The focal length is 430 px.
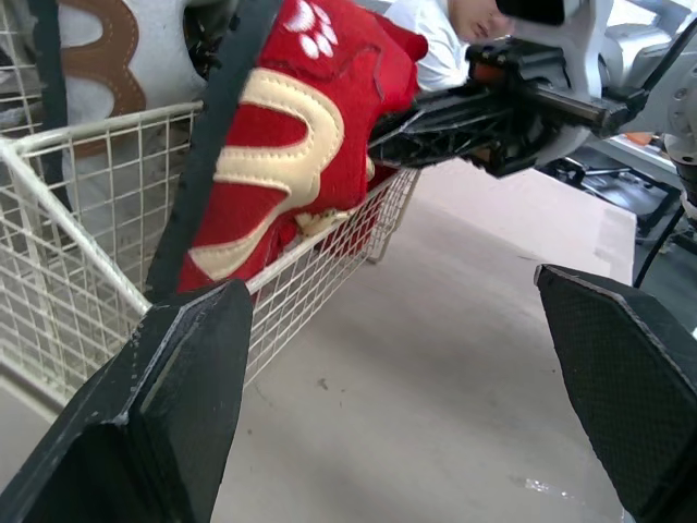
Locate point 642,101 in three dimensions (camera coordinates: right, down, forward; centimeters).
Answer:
(14.2, -7.8, 21.0)

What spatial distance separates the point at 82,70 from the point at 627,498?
212 millimetres

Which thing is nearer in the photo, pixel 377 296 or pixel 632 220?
pixel 377 296

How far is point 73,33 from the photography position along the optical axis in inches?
6.23

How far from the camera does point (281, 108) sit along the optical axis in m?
0.129

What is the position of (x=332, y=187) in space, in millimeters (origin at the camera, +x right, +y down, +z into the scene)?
(-7, -25, 150)

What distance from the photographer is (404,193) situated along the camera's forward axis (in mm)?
360

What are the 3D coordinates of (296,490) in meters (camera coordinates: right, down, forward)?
(-0.025, 0.099, 0.184)

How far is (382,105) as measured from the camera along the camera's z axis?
0.491 feet

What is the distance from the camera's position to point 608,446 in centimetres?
7.4

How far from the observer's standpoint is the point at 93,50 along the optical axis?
161 millimetres

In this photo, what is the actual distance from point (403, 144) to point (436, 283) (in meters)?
0.174

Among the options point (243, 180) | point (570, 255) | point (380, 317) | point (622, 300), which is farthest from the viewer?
point (570, 255)

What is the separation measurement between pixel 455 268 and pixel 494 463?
0.583 ft

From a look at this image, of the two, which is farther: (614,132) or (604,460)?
(614,132)

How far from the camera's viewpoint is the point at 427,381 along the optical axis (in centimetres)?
25.4

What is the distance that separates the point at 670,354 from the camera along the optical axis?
2.41 inches

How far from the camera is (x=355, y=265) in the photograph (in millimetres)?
334

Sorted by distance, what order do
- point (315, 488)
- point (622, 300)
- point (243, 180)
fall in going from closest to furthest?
point (622, 300), point (243, 180), point (315, 488)

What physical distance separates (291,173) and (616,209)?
605 millimetres

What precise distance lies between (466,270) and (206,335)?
0.323 meters

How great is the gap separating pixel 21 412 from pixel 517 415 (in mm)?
248

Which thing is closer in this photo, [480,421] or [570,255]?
[480,421]
